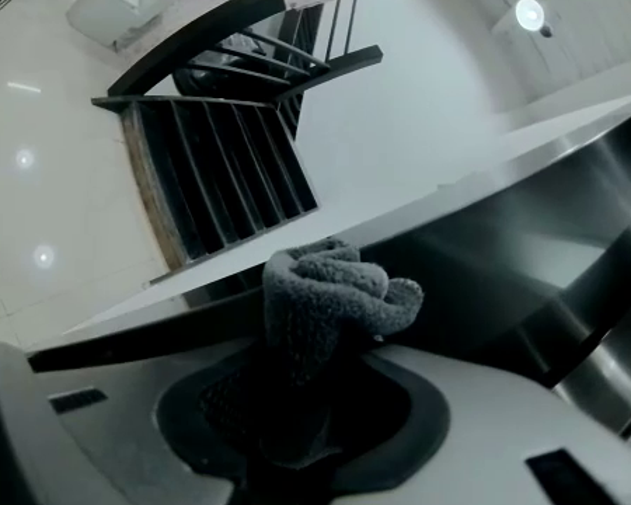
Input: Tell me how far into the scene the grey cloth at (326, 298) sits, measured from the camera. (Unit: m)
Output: Somewhere near 0.084 m.
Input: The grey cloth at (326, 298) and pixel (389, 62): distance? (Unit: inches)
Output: About 153.0 in, straight-line.
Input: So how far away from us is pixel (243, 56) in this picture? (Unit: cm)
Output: About 110.4 cm from the camera.
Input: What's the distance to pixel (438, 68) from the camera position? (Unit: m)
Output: Roughly 2.329 m.
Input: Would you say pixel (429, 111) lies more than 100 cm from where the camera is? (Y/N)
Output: Y
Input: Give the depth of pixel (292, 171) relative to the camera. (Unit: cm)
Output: Roughly 205.8 cm.
